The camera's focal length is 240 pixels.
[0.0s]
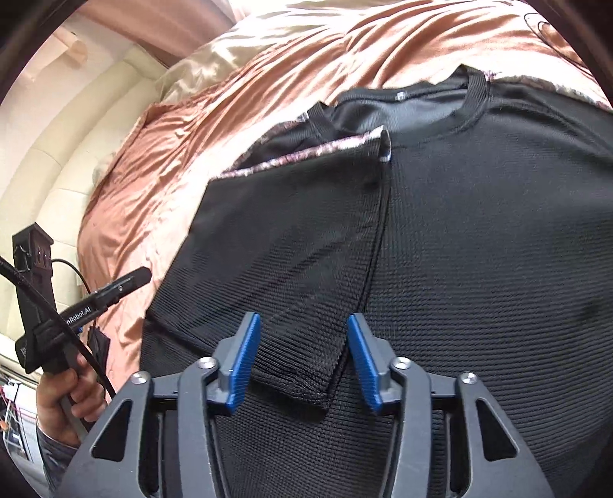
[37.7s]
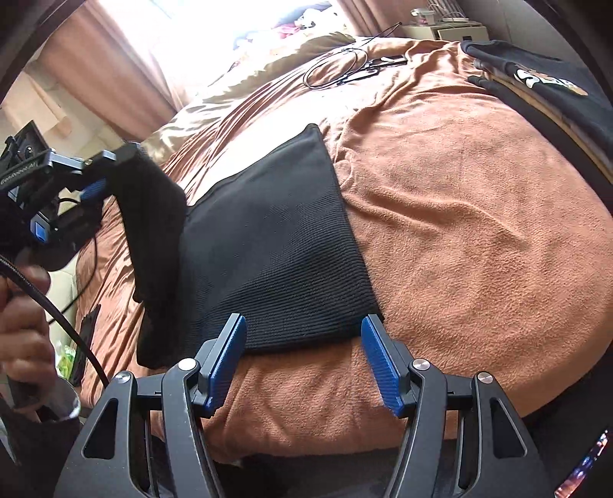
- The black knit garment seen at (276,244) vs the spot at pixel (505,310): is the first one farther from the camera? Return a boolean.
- True
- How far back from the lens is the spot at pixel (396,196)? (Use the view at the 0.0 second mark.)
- Approximately 17.0 centimetres.
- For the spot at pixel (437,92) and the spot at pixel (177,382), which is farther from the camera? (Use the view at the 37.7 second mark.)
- The spot at pixel (437,92) is farther.
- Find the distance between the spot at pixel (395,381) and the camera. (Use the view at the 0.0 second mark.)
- Roughly 7.5 centimetres from the viewpoint.
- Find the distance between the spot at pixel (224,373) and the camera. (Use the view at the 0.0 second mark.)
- 7.4 centimetres or so.
